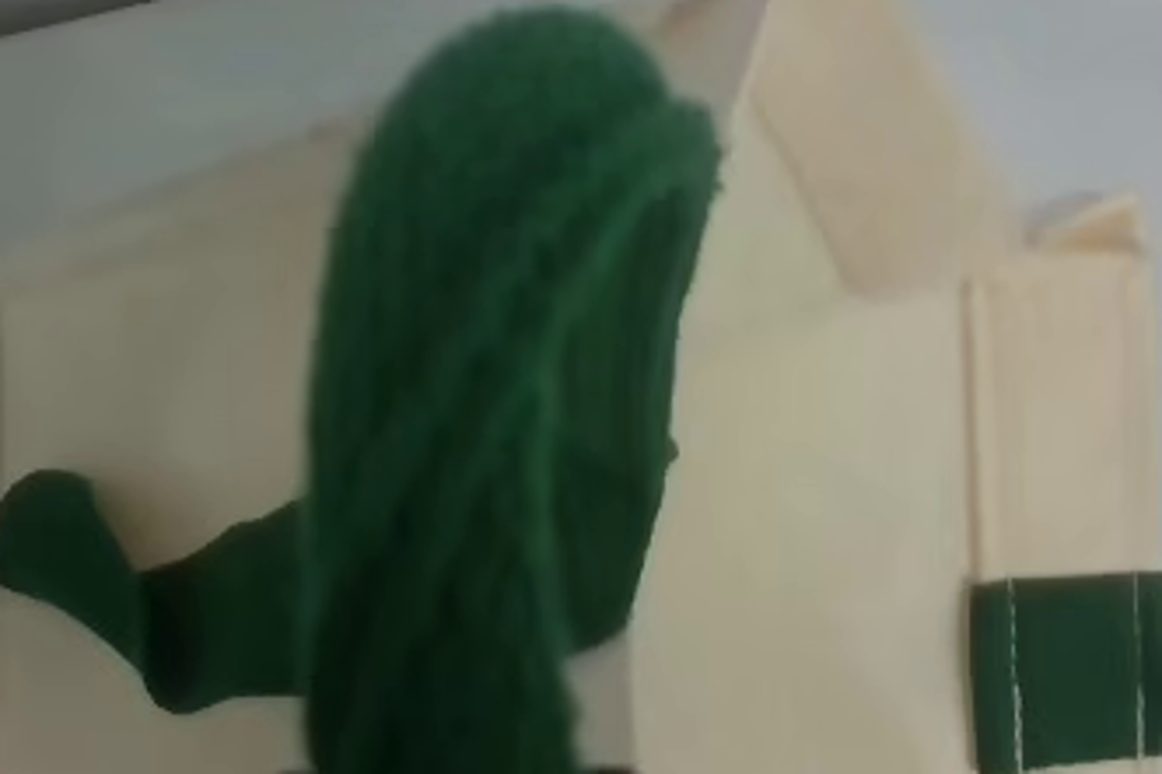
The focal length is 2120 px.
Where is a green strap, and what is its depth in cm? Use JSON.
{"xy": [1086, 667], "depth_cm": 49.2}
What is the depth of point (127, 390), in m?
0.47
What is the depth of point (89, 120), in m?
0.54
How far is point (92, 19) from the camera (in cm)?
55.1
